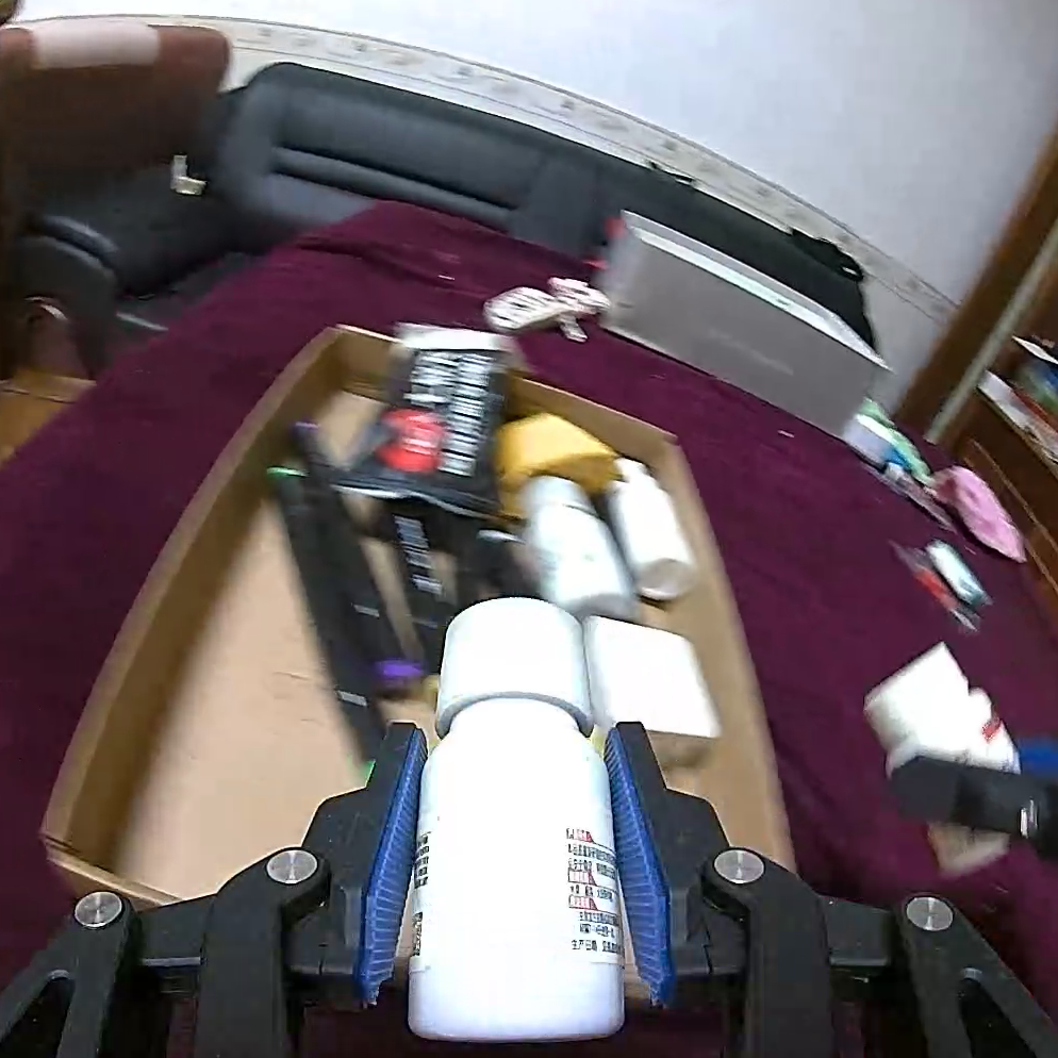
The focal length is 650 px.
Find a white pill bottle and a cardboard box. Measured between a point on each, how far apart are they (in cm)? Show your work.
White pill bottle: pixel (514, 879), depth ≈ 8.5 cm
Cardboard box: pixel (207, 749), depth ≈ 17.4 cm
Gap across the image ≈ 9.0 cm
Depth gap = 17.4 - 8.5 = 8.9 cm
Total distance = √(gap across the image² + depth gap²) = √(9.0² + 8.9²) = 12.7 cm
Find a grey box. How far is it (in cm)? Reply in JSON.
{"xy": [692, 302], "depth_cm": 53.6}
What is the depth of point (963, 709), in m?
0.14
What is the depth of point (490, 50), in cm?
126.4
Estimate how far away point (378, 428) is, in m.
0.25
